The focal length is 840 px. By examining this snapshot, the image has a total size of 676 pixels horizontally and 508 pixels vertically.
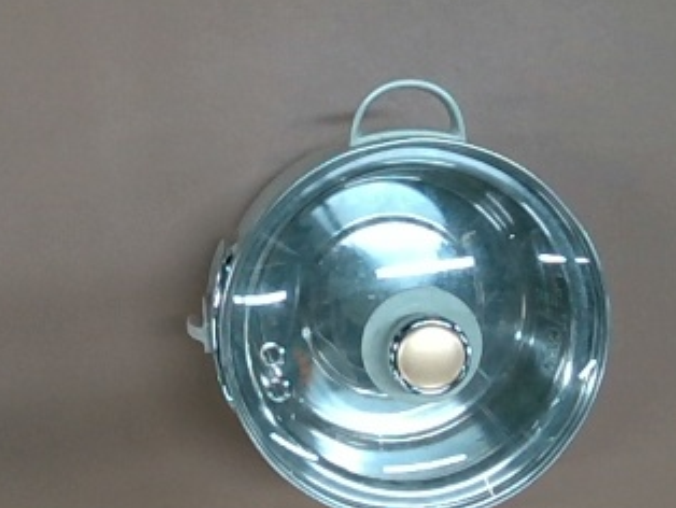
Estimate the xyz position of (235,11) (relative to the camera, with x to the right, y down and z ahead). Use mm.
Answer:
(-75, -177, 610)

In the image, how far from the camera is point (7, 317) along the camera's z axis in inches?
24.40

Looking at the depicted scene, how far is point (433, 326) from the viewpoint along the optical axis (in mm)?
466

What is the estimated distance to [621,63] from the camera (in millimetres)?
637

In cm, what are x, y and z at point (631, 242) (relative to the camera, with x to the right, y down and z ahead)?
(22.5, -0.9, 65.3)

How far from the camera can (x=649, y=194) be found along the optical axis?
650 mm

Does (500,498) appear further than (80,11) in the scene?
No

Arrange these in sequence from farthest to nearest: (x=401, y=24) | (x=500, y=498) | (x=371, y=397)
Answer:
(x=401, y=24) → (x=371, y=397) → (x=500, y=498)

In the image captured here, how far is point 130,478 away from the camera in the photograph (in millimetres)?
641

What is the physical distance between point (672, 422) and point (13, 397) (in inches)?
20.36

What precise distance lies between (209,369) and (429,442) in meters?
0.178

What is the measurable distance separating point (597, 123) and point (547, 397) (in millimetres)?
222

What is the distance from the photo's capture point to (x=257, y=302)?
21.28 inches

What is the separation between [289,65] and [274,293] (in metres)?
0.173

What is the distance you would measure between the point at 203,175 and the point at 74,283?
0.419 ft

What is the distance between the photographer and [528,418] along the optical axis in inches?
21.65

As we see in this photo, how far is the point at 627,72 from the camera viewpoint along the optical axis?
63.8cm

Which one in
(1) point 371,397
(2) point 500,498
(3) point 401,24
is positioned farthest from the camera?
(3) point 401,24

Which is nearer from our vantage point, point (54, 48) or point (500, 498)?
point (500, 498)

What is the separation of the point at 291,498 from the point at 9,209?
1.020 feet

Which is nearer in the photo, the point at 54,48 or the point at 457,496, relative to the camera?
the point at 457,496

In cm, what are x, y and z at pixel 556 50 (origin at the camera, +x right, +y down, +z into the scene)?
(16.2, -15.2, 63.2)

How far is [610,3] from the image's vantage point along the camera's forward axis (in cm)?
63.2
